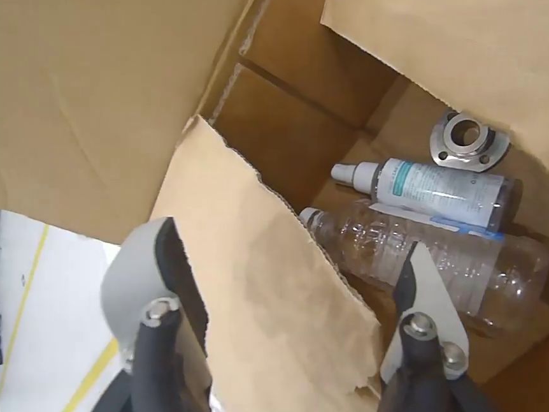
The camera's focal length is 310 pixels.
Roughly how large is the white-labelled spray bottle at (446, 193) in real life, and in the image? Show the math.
Actual span ≈ 14.9 cm
Edges: (332, 169), (516, 208)
Span in the image = sqrt((516 - 332)^2 + (208 - 169)^2) = 188 px
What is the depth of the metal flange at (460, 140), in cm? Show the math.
Actual span ≈ 5.7 cm
Edges: (430, 135), (507, 149)
Span in the image = sqrt((507 - 430)^2 + (149 - 135)^2) = 78 px
Depth = focal length * actual span / span in the image = 310 * 5.7 / 78 = 22.7 cm
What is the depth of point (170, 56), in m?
0.16
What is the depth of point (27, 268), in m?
2.99
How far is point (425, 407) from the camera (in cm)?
6.7
